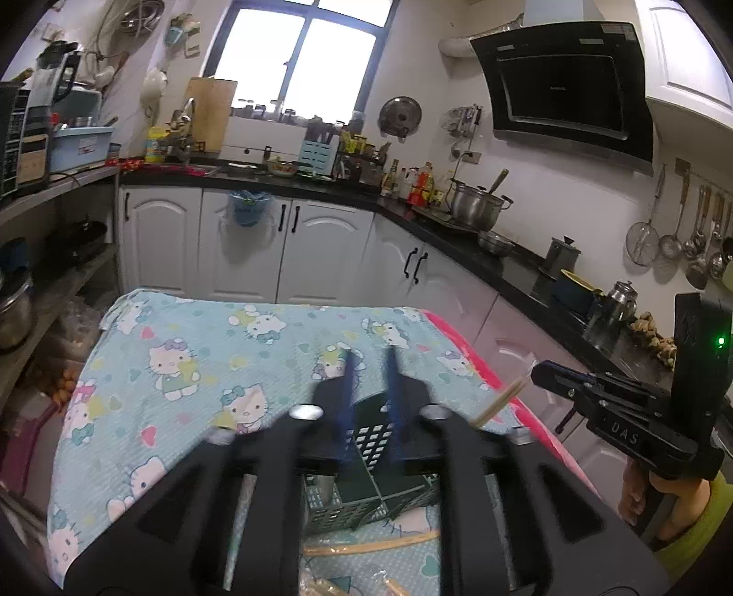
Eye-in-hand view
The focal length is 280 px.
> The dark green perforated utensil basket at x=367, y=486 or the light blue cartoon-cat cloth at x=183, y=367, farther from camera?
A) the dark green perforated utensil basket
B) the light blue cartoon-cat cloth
B)
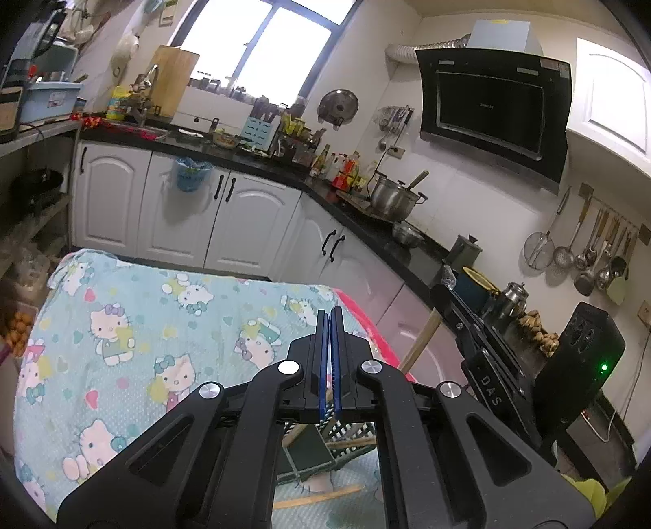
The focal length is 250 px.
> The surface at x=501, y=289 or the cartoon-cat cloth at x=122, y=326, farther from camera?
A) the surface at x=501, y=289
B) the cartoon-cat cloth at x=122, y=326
A)
